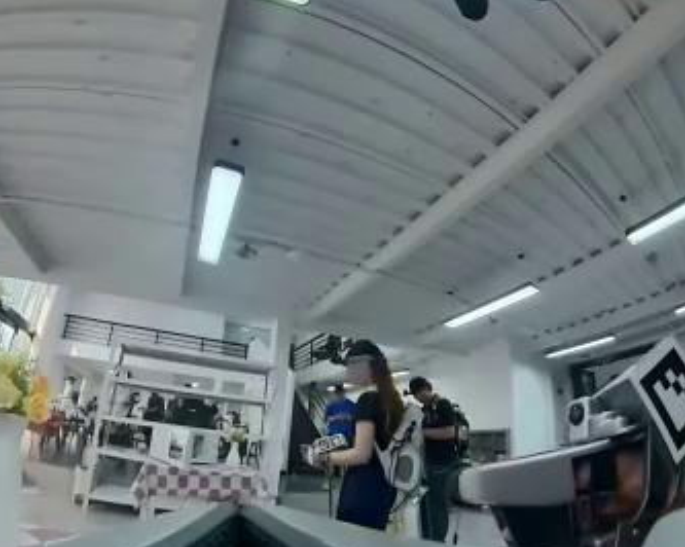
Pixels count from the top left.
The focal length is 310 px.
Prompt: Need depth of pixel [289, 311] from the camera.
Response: 444.9 cm, roughly.

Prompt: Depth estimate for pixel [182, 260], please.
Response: About 297.1 cm.

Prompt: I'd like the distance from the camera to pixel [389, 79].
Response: Around 182.8 cm.

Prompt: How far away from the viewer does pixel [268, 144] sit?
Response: 217.7 cm from the camera.

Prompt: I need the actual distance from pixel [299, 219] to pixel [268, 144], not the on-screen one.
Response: Roughly 85.6 cm in a straight line.

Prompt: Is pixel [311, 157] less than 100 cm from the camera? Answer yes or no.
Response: No.

